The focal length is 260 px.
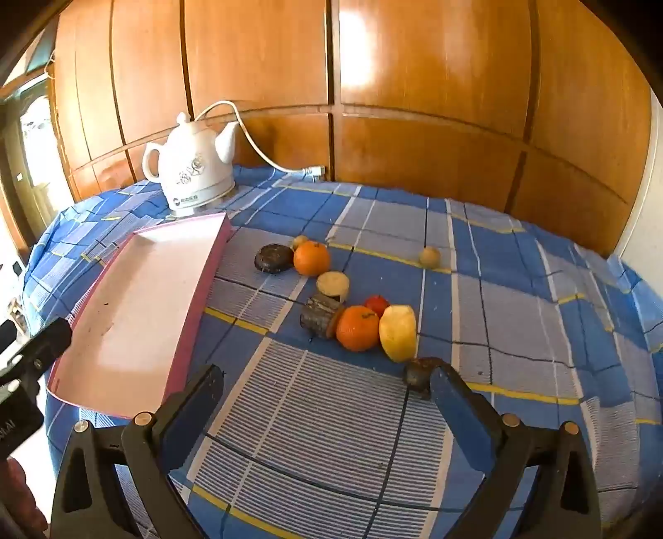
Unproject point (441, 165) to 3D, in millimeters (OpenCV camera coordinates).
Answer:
(226, -245, 422)

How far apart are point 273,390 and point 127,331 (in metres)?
0.193

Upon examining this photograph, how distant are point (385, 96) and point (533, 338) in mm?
456

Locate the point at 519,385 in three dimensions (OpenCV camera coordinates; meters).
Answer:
(0.185, 0.092, 0.180)

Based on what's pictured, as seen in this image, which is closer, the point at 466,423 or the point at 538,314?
the point at 466,423

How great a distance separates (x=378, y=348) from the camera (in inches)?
8.76

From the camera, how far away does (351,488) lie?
0.136 meters

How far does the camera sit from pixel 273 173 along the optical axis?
21.31 inches

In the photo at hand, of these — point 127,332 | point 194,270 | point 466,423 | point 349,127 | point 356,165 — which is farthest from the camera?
point 356,165

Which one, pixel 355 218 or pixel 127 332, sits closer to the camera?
pixel 127 332

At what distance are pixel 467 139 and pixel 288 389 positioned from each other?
501 mm

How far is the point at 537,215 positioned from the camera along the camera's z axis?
0.396m

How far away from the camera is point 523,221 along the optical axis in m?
0.420

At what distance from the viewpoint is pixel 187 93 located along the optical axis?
0.436m

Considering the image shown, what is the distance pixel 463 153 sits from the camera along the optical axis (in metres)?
0.389

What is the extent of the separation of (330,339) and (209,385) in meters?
0.152

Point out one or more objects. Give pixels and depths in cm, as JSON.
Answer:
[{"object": "small tan fruit", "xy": [429, 256], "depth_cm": 29.5}, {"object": "white kettle", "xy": [194, 174], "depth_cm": 37.7}, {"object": "wood-panelled wall", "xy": [414, 83], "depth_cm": 32.7}, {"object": "dark round fruit", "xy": [273, 258], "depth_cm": 28.1}, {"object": "small red fruit", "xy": [376, 305], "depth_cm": 23.5}]

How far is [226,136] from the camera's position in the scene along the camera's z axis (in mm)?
377
